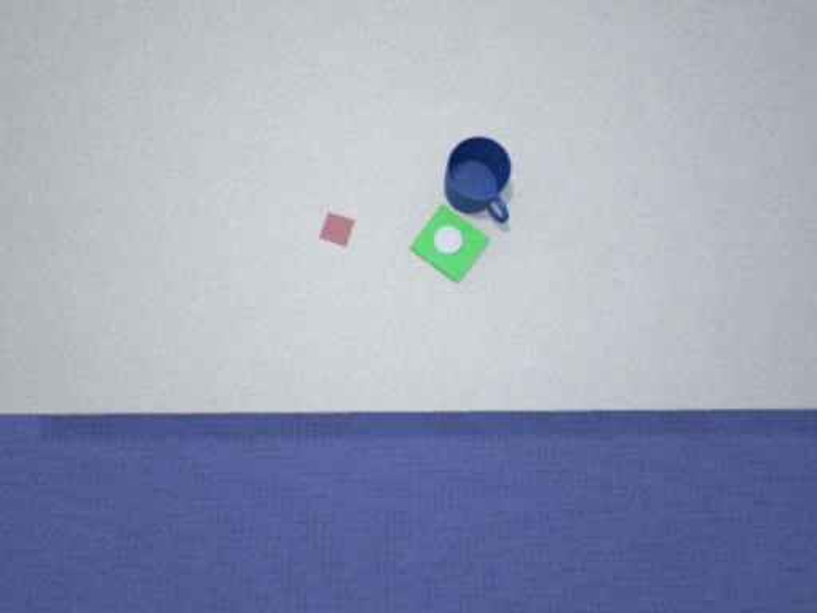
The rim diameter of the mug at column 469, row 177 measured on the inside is 3.6 inches.
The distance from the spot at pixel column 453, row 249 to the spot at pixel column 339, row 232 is 7.5 inches.
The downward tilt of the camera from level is 86 deg.
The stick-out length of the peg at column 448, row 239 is 0.3 inches.
